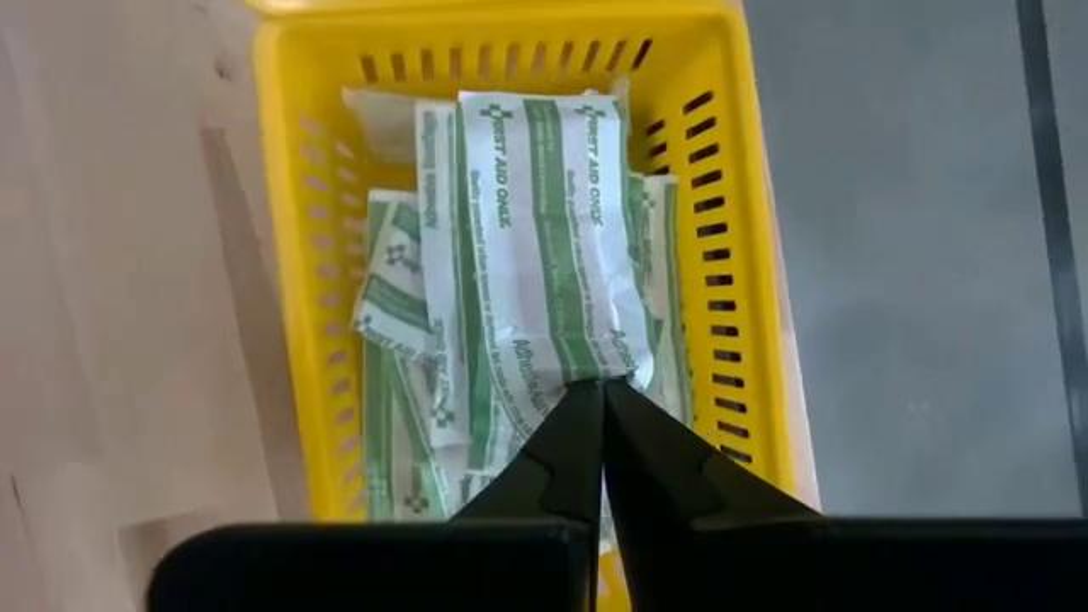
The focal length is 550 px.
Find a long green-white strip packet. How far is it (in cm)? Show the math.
Pixel: (546, 141)
Opposite edges: (537, 95), (571, 379)
Span in the image = sqrt((571 - 537)**2 + (379 - 95)**2) = 286 px
Real span ~ 5.8 cm
Depth = focal length * real span / span in the image = 550 * 5.8 / 286 = 11.2 cm
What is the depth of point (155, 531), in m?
0.162
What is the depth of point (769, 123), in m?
1.077
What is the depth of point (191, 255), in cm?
16.2
